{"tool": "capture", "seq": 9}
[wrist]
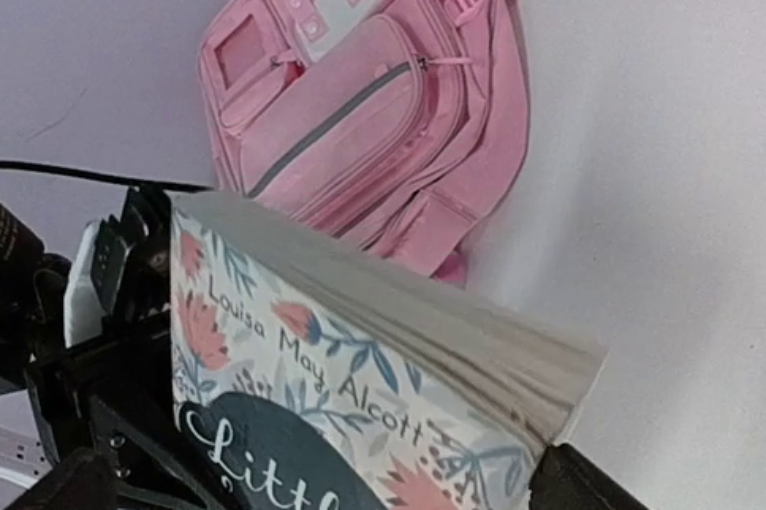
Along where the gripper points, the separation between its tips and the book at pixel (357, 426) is 27 mm.
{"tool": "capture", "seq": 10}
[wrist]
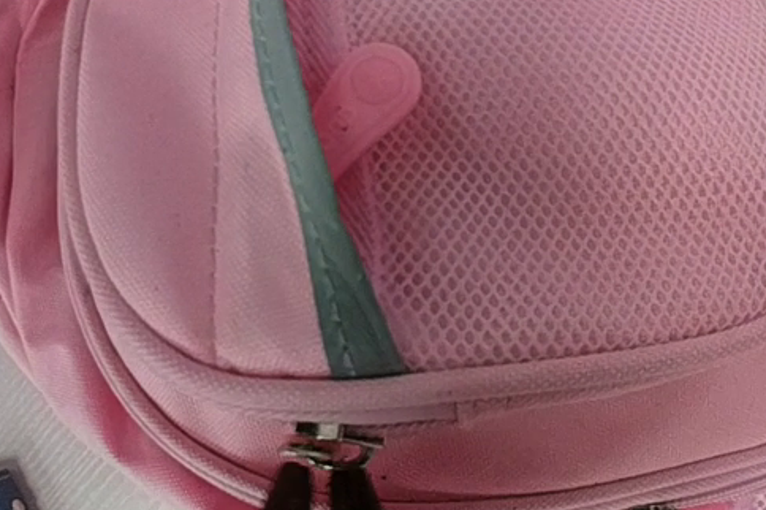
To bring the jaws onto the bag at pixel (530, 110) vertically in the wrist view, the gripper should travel 60 mm up.
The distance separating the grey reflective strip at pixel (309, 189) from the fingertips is 54 mm.
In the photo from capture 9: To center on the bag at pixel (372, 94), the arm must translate right.
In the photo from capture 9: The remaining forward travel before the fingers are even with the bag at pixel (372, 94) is 374 mm.
